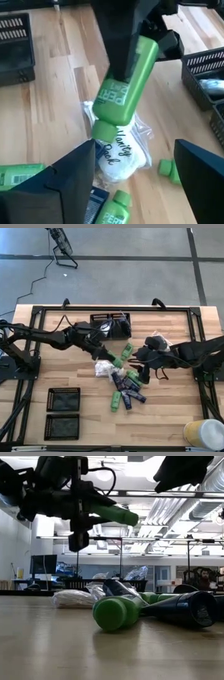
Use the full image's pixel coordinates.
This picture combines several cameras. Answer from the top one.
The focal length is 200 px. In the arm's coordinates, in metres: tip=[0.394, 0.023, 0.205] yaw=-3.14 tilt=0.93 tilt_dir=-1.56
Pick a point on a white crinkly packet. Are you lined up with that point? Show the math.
White crinkly packet: pixel (118, 152)
Going straight down, the gripper lands at: (127, 203)
Gap right in the picture: about -0.012 m
Gap up in the picture: about 0.065 m
Picture right, in the arm's axes = (cos(yaw), sin(yaw)) = (cos(-3.14), sin(-3.14)) = (-1.000, -0.002)
Picture up, in the arm's axes = (-sin(yaw), cos(yaw)) = (0.002, -1.000)
Move = gap right * picture right + gap up * picture up = -0.012 * (-1.000, -0.002) + 0.065 * (0.002, -1.000) = (0.012, -0.065) m
Target = tip + move = (0.394, 0.023) + (0.012, -0.065) = (0.406, -0.042) m
Distance to move = sqrt(0.012^2 + (-0.065)^2) = 0.066 m
Lined up (within 0.02 m)? 0.066 >= 0.02, so no
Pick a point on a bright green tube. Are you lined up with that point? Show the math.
Bright green tube: pixel (124, 81)
Going straight down, the gripper lands at: (127, 203)
Gap right in the picture: about -0.006 m
Gap up in the picture: about 0.069 m
Picture right, in the arm's axes = (cos(yaw), sin(yaw)) = (cos(-3.14), sin(-3.14)) = (-1.000, -0.002)
Picture up, in the arm's axes = (-sin(yaw), cos(yaw)) = (0.002, -1.000)
Move = gap right * picture right + gap up * picture up = -0.006 * (-1.000, -0.002) + 0.069 * (0.002, -1.000) = (0.006, -0.069) m
Target = tip + move = (0.394, 0.023) + (0.006, -0.069) = (0.400, -0.046) m
Distance to move = sqrt(0.006^2 + (-0.069)^2) = 0.069 m
Lined up (within 0.02 m)? 0.069 >= 0.02, so no
